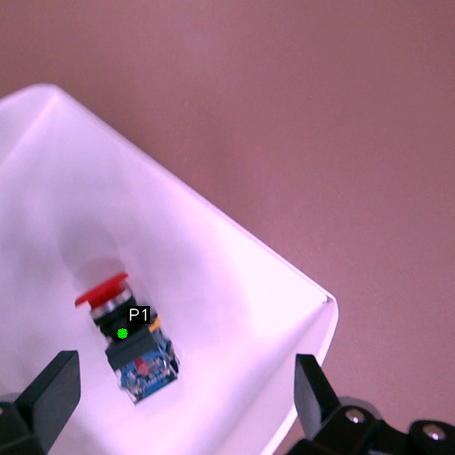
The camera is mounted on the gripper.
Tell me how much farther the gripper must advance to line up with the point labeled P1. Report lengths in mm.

72 mm.

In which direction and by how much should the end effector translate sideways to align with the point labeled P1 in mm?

Left 48 mm.

